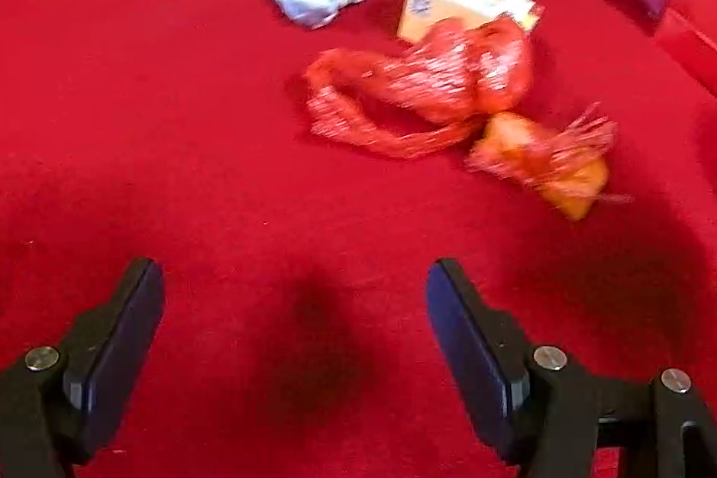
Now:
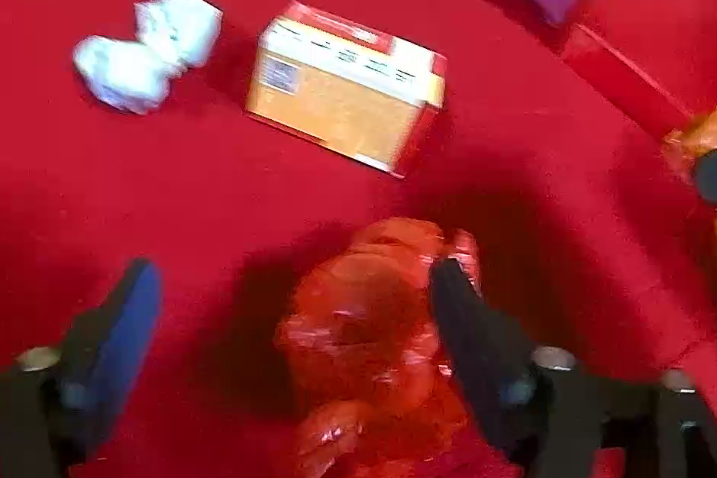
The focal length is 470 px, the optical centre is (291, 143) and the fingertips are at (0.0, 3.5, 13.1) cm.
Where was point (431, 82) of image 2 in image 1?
[529, 19]
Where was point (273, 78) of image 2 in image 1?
[414, 7]
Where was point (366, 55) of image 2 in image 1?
out of view
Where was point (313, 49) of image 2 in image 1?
out of view
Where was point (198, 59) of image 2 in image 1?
out of view
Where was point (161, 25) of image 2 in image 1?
out of view
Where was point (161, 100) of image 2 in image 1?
[333, 17]
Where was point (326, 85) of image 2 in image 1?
[452, 12]
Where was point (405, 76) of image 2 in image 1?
[510, 13]
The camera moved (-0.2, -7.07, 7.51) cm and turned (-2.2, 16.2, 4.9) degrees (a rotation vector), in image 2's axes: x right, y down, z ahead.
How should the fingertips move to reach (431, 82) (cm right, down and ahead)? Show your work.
In image 1: (529, 19)
Lens distortion: too large to triangulate
Estimated depth ≈ 20.7 cm
Right of the camera ≈ 6.4 cm
Down from the camera ≈ -2.8 cm
From the fingertips = (right, down, depth) - fingertips = (6.4, -2.8, 20.7) - (0.0, 3.5, 13.1) = (6.4, -6.3, 7.6) cm
Between the fingers? no
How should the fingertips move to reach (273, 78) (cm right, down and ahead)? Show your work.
In image 1: (414, 7)
Lens distortion: too large to triangulate
Estimated depth ≈ 21.4 cm
Right of the camera = (x - centre x) × depth / focal length = (273 - 291) × 21.4 / 470 = -0.8 cm
Down from the camera = (y - centre y) × depth / focal length = (78 - 143) × 21.4 / 470 = -3.0 cm
From the fingertips = (right, down, depth) - fingertips = (-0.8, -3.0, 21.4) - (0.0, 3.5, 13.1) = (-0.8, -6.5, 8.3) cm
Between the fingers? no
